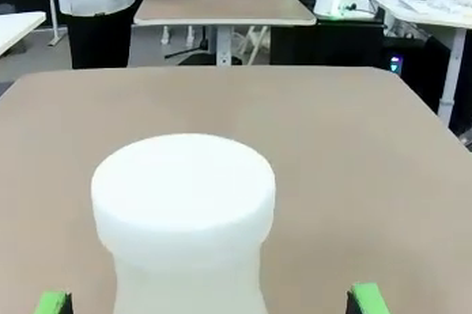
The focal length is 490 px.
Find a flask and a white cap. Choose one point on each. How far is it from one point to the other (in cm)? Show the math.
Flask: at (178, 277), depth ≈ 12.7 cm
White cap: at (191, 196), depth ≈ 12.8 cm
Difference across the image ≈ 2.2 cm
Depth difference = 12.8 − 12.7 = 0.1 cm
Distance = √(difference across the image² + depth difference²) = √(2.2² + 0.1²) = 2.2 cm
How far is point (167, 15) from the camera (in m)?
1.568
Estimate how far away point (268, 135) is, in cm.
53.8
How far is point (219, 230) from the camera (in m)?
0.120
